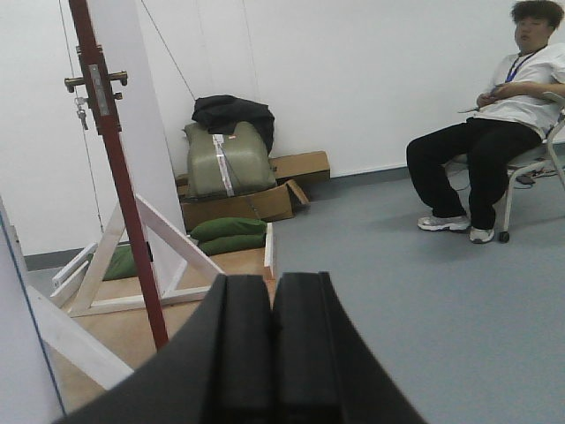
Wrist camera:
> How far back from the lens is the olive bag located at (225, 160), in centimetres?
300.4
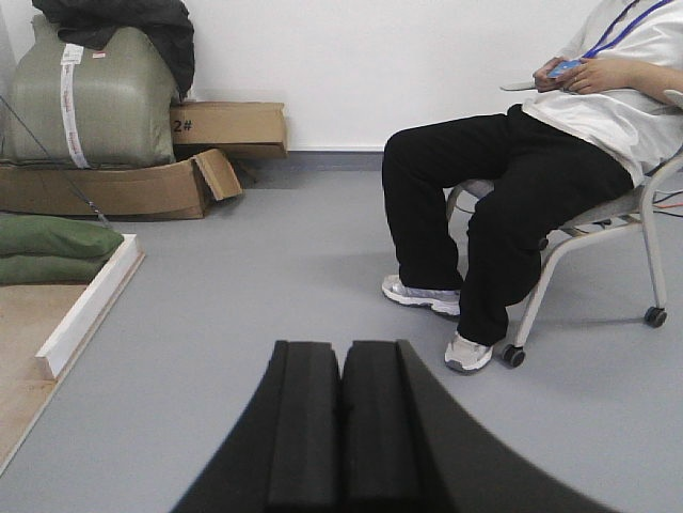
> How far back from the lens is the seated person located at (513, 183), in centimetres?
119.8
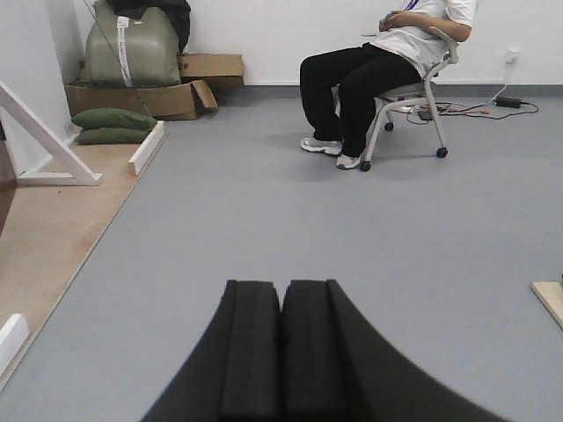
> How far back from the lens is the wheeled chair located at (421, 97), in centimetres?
228.4
